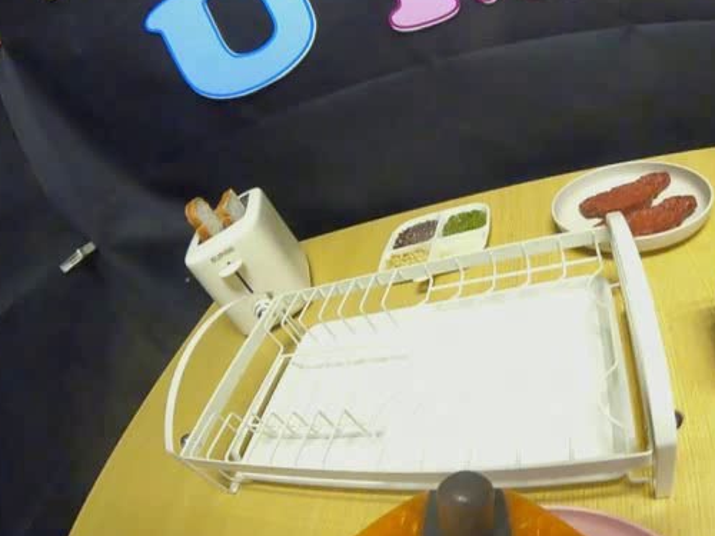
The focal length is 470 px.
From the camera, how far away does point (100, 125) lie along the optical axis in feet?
2.69

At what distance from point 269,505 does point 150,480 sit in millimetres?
237

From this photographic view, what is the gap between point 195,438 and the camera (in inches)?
15.61

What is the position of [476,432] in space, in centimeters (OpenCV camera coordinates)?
(9.2, 15.2, 34.7)

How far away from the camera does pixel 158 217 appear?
3.010 ft

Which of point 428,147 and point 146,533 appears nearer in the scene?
point 146,533

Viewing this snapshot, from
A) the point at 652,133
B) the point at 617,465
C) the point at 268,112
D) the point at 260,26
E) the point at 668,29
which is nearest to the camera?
the point at 617,465

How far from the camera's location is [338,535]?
31.9 centimetres

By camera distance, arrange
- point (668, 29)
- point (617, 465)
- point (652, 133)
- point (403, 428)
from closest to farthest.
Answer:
point (617, 465), point (403, 428), point (668, 29), point (652, 133)

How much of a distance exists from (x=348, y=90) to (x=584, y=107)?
1.245ft

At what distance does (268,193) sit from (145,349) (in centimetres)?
45.4

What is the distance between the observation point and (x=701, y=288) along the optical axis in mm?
345

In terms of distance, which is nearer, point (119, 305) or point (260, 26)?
point (260, 26)

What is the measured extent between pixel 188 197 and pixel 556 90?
2.370 ft

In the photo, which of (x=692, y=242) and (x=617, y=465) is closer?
(x=617, y=465)

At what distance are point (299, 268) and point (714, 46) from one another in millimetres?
768

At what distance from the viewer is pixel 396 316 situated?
1.742 ft

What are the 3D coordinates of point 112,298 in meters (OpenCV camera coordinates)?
(-0.524, 0.057, 0.889)

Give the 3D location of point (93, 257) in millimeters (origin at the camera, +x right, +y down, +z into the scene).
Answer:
(-557, -37, 865)

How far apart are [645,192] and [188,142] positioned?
2.561 ft

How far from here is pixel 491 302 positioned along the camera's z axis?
1.551 ft

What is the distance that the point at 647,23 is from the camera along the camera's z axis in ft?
1.72

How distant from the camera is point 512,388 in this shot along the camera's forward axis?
1.203 ft
